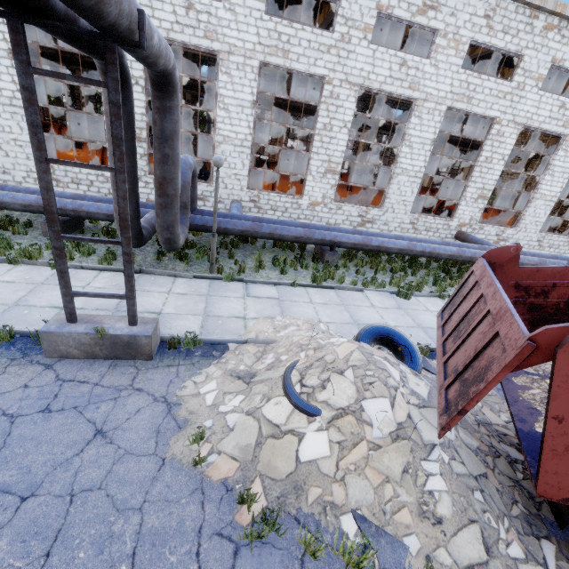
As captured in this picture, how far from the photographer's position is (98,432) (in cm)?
399

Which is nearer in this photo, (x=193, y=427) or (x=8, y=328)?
(x=193, y=427)

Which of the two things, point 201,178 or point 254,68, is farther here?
point 201,178

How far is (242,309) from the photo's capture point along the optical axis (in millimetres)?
7453

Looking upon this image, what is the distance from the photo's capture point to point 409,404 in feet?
14.1

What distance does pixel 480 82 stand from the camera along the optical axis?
13305 mm

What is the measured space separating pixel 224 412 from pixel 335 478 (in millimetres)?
1895

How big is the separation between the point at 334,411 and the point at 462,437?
2.26 metres

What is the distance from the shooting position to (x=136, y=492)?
342cm

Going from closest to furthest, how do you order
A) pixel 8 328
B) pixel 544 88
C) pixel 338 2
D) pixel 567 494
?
pixel 567 494
pixel 8 328
pixel 338 2
pixel 544 88

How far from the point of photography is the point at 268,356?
5.71 meters

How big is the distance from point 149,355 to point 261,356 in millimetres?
2118

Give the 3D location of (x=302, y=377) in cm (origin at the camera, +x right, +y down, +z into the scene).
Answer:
(29, 147, 452)

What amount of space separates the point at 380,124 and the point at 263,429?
33.1 metres

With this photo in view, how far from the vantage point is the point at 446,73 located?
1294 cm

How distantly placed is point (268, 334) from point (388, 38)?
2083 centimetres

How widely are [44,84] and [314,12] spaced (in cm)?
6570

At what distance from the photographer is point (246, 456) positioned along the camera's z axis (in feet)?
12.9

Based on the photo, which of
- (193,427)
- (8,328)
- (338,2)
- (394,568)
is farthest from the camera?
(338,2)

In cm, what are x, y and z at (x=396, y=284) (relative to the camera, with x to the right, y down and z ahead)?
(416, 2, 1053)

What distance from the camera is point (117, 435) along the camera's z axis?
400 centimetres

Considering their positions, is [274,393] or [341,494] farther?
[274,393]

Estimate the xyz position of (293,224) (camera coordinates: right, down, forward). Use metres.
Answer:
(0.38, -2.45, 11.63)
